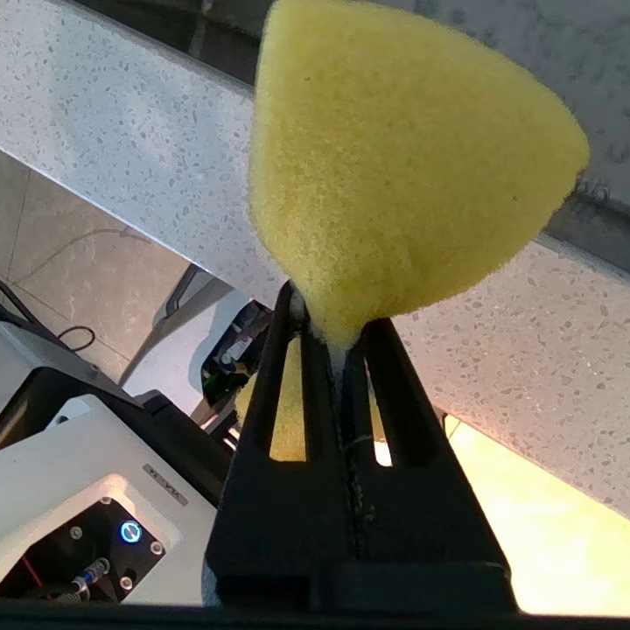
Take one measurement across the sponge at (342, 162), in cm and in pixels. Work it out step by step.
Real size ≈ 4.9 cm
Opposite edges: (252, 218), (509, 60)
Size in the image = √((509 − 252)² + (218 − 60)²) = 302 px
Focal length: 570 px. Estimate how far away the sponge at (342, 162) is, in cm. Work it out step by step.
Distance from the camera = focal length × real size ÷ size in the image = 570 × 4.9 ÷ 302 = 9.2 cm
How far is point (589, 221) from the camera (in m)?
0.417
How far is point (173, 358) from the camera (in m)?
1.155
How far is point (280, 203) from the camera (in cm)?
9.6
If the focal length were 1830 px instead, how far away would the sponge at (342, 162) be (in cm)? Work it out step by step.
Distance from the camera = focal length × real size ÷ size in the image = 1830 × 4.9 ÷ 302 = 29.7 cm
